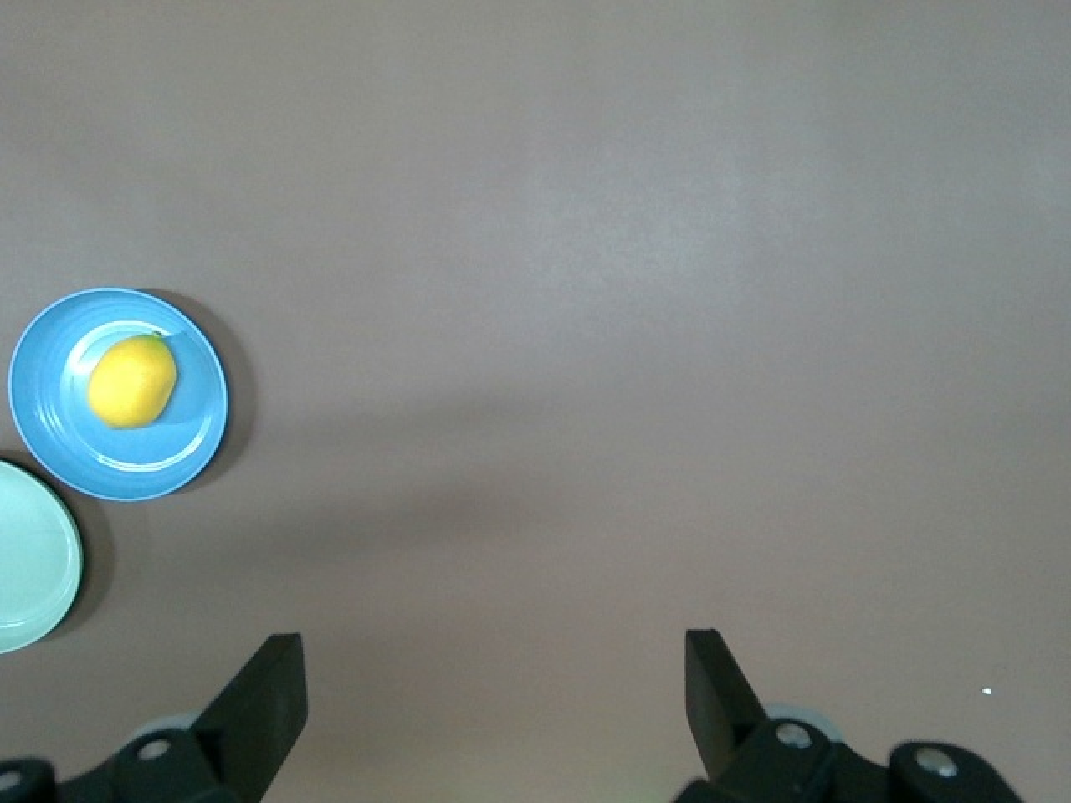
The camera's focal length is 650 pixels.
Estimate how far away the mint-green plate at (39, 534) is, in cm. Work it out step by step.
Real span ~ 15.3 cm
Opposite edges: (40, 482), (40, 638)
Span in pixels = 638 - 482 = 156 px
Distance from the camera = focal length * real span / span in pixels = 650 * 15.3 / 156 = 63.8 cm
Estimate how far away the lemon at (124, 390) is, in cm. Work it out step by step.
Real span ~ 8.2 cm
Opposite edges: (99, 416), (167, 348)
Span in pixels = sqrt((167 - 99)**2 + (416 - 348)**2) = 96 px
Distance from the camera = focal length * real span / span in pixels = 650 * 8.2 / 96 = 55.5 cm
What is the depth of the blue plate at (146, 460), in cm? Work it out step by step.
Real span ~ 19.6 cm
Opposite edges: (39, 315), (196, 472)
Span in pixels = sqrt((196 - 39)**2 + (472 - 315)**2) = 222 px
Distance from the camera = focal length * real span / span in pixels = 650 * 19.6 / 222 = 57.4 cm
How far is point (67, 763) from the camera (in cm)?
66.3
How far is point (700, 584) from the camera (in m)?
0.641
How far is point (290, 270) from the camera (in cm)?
59.9
